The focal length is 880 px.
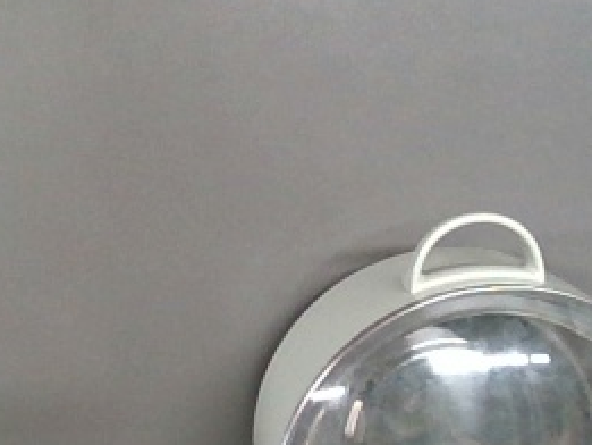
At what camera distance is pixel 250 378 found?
58.5 centimetres

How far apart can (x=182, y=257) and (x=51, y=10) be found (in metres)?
0.176

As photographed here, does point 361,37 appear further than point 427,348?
Yes

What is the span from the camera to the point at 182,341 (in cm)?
57.7

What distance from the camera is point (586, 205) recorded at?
23.62 inches

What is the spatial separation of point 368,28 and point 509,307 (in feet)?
0.669

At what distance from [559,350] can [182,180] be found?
0.253m

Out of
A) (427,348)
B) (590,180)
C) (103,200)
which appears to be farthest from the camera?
(590,180)

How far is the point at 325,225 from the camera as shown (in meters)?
0.581

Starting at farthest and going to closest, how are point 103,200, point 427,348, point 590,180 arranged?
point 590,180, point 103,200, point 427,348

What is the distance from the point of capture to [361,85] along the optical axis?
57.4cm

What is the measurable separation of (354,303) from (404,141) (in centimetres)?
12.8

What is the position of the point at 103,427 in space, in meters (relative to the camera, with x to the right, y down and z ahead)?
(-0.131, 0.139, 0.576)

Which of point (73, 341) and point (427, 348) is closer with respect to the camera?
point (427, 348)

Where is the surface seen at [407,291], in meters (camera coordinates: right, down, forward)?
(0.058, 0.037, 0.476)

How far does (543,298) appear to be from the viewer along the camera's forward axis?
476 mm

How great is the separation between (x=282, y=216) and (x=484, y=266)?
0.147 meters

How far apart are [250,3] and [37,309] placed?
239mm

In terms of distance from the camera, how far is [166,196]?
56.6 centimetres

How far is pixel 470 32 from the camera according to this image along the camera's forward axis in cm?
58.0

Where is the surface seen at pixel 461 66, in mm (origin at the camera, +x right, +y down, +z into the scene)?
(102, -97, 581)

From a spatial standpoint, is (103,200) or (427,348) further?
(103,200)

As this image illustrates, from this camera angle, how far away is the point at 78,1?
548 millimetres
